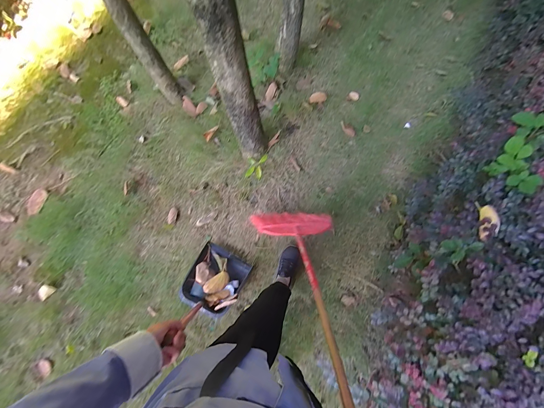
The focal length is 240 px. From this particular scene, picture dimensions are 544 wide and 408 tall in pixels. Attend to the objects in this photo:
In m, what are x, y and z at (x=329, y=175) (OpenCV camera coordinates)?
(0.304, -0.154, 1.299)

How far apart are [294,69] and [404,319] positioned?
1.417 m

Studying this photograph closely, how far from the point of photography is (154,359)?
1.361 ft

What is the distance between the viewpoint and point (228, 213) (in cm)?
122.9

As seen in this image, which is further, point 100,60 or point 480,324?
point 100,60

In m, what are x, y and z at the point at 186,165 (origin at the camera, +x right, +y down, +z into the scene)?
(-0.448, -0.199, 1.271)

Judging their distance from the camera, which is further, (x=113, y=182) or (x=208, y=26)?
(x=113, y=182)

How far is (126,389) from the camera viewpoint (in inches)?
14.67

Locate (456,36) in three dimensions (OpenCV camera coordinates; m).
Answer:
(1.378, -1.252, 1.812)

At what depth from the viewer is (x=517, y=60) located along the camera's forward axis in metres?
1.238

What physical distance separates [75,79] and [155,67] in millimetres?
727

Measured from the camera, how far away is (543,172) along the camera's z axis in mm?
951

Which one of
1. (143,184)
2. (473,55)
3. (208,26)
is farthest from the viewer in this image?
(473,55)

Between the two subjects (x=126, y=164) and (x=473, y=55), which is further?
(x=473, y=55)

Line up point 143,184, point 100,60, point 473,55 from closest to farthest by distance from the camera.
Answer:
point 143,184, point 100,60, point 473,55

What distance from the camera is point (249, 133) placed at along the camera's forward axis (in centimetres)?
104.8

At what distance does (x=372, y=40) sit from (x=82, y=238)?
2.105 meters

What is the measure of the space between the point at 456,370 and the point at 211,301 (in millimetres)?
858

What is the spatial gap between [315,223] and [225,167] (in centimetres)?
53.4

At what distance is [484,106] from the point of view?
4.086ft

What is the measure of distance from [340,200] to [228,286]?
704mm

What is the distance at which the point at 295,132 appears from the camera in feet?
4.466

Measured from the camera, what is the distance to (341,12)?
1.746 meters
